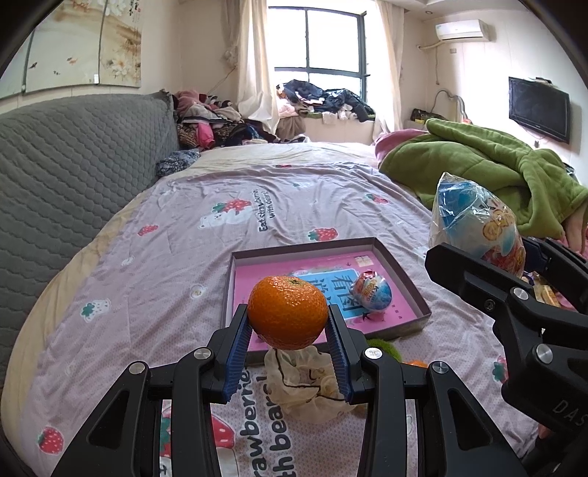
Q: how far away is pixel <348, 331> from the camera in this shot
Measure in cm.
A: 9.5 centimeters from the camera.
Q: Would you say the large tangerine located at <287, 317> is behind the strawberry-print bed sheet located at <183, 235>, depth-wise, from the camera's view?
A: no
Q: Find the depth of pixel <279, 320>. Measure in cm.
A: Roughly 9.8 centimeters.
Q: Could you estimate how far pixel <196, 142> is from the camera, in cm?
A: The camera is 153.7 centimeters from pixel <196, 142>.
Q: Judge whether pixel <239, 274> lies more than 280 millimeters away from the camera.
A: yes
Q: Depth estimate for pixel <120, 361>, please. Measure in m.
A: Close to 0.244 meters.
